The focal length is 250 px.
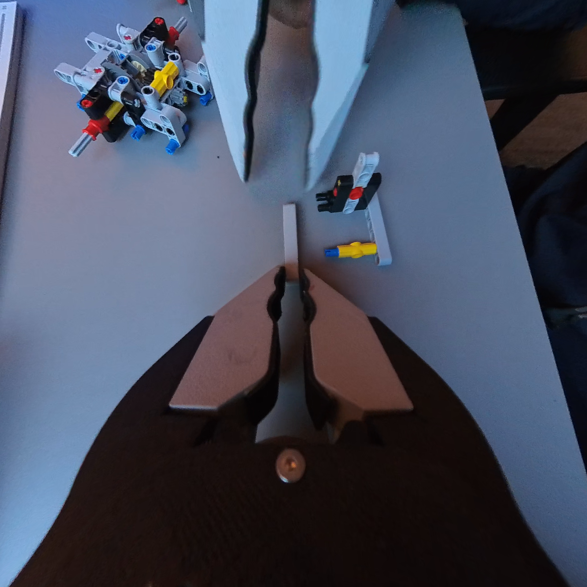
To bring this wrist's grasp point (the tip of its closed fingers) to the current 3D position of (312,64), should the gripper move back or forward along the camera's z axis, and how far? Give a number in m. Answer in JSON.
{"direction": "forward", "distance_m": 0.042}

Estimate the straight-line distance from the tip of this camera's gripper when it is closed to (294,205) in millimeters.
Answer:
43

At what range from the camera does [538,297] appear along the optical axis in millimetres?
205

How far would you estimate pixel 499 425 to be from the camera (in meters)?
0.141

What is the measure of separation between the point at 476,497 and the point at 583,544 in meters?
0.169

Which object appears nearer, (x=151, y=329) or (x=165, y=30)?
(x=151, y=329)

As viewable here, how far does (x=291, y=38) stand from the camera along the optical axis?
0.200m

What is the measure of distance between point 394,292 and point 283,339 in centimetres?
7.6

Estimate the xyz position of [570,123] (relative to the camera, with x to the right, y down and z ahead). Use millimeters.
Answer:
(1230, -751, 1092)

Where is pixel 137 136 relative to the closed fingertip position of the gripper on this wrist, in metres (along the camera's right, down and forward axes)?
(-0.102, -0.088, 0.009)

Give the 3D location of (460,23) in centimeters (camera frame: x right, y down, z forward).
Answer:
(14.6, -23.6, 21.5)

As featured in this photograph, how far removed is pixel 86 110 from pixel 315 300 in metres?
0.173

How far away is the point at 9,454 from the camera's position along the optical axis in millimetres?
123

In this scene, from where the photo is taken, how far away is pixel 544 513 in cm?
13.2

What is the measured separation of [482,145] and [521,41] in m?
0.172

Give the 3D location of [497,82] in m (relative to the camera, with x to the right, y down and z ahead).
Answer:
(0.196, -0.202, 0.236)

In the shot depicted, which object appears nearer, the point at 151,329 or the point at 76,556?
the point at 76,556

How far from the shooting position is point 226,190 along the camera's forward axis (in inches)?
6.51

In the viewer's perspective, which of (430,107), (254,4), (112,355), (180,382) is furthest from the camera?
(430,107)

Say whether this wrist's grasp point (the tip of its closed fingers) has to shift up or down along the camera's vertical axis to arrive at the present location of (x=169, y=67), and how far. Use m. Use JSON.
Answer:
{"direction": "up", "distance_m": 0.128}

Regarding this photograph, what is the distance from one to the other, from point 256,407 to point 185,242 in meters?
0.121

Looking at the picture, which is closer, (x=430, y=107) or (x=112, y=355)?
(x=112, y=355)

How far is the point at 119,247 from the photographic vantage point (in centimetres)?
15.2

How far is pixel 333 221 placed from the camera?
16.5 cm

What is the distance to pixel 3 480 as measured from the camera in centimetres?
12.1

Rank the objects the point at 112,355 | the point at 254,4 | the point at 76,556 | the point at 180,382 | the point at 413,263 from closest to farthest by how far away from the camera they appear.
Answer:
the point at 76,556
the point at 180,382
the point at 254,4
the point at 112,355
the point at 413,263

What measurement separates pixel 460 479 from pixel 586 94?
195.5 centimetres
